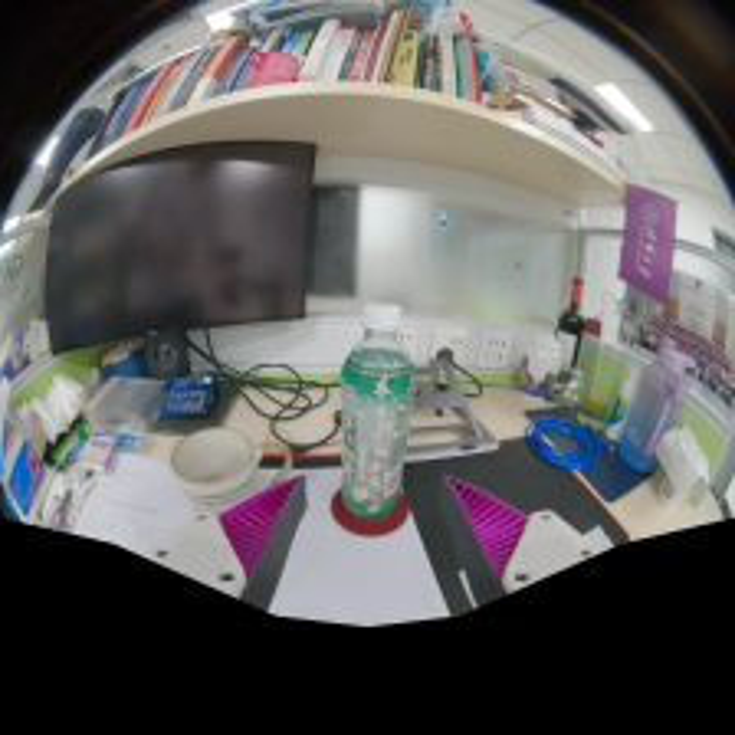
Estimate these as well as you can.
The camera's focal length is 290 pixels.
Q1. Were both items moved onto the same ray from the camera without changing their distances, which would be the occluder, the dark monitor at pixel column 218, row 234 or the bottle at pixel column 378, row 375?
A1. The bottle.

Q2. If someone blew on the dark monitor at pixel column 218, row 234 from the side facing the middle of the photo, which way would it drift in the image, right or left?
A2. Left.

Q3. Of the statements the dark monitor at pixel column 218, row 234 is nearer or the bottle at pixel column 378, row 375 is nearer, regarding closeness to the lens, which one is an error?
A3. The dark monitor is nearer.

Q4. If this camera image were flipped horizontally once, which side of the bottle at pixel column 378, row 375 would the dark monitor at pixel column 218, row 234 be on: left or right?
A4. Right.

